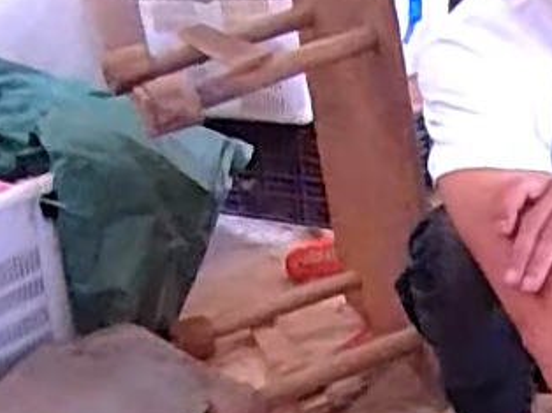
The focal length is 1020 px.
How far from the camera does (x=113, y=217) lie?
1387 mm

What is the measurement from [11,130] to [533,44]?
31.71 inches

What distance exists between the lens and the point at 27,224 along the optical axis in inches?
54.73

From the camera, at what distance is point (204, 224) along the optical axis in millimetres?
1573

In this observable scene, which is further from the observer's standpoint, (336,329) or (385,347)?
(336,329)

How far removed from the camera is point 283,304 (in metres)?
1.618

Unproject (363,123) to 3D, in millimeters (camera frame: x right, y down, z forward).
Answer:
(116, -111, 1369)

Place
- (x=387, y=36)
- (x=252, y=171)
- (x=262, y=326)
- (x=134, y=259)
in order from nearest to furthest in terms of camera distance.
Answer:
(x=387, y=36) → (x=134, y=259) → (x=262, y=326) → (x=252, y=171)

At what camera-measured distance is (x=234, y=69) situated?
1.270m

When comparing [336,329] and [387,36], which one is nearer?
[387,36]

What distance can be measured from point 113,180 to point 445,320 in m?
0.549

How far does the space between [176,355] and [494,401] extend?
1.596 feet

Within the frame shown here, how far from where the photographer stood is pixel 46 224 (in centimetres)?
142.2

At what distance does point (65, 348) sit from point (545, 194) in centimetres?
76.1

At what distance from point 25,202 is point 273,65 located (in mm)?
399

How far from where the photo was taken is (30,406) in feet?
4.216

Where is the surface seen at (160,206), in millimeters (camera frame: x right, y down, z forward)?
(-156, 0, 1379)

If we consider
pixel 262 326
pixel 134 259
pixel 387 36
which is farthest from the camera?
pixel 262 326

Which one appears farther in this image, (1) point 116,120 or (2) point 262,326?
(2) point 262,326

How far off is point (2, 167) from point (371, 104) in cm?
54.0

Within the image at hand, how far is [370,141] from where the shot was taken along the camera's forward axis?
138.8 cm

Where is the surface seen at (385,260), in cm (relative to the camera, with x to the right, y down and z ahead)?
(16.4, 8.2, 153.2)

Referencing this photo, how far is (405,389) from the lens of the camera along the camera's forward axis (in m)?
1.411
